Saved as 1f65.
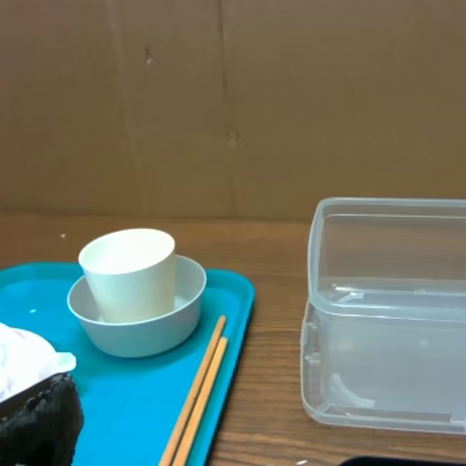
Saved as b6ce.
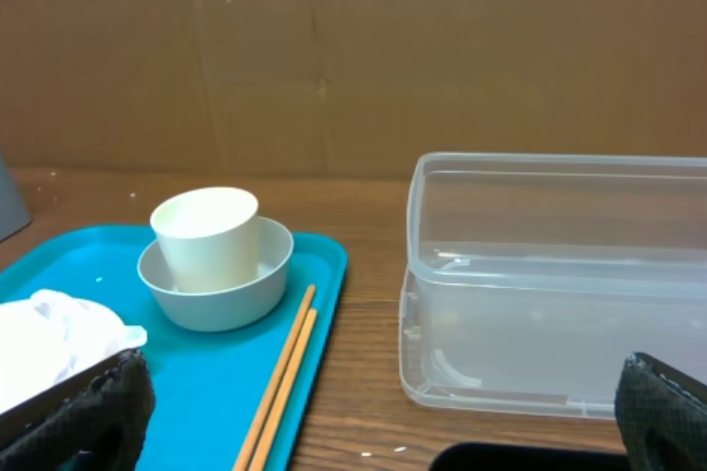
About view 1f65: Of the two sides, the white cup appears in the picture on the left.
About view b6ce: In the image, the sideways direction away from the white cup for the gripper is right.
